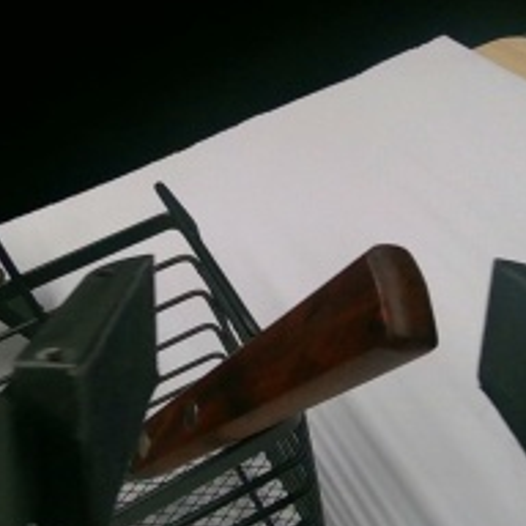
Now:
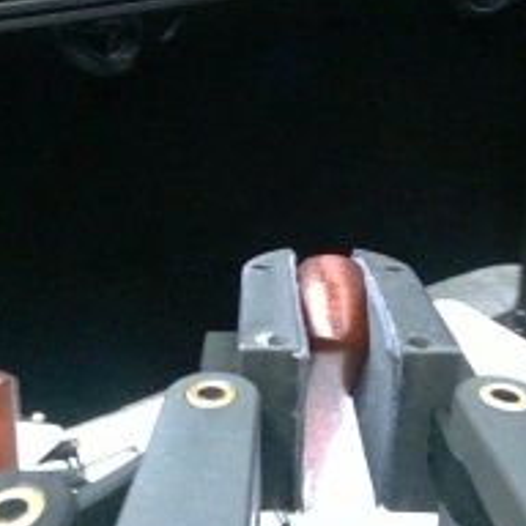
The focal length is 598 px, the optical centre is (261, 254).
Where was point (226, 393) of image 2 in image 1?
moved
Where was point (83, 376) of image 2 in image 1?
[65, 168]
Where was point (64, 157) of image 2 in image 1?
out of view
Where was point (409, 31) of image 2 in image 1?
out of view
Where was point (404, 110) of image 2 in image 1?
out of view
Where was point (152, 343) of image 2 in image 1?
[141, 128]
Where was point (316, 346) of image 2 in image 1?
moved
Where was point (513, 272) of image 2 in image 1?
out of view
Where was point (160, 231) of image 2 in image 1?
out of view
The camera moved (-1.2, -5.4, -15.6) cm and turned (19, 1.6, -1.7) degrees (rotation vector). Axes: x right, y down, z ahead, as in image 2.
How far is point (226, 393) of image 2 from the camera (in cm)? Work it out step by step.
Match in image 1: it moved, so can't triangulate
Estimated depth ≈ 7.0 cm
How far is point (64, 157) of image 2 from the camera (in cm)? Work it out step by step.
Match in image 1: out of view, so can't triangulate
Estimated depth ≈ 91.8 cm
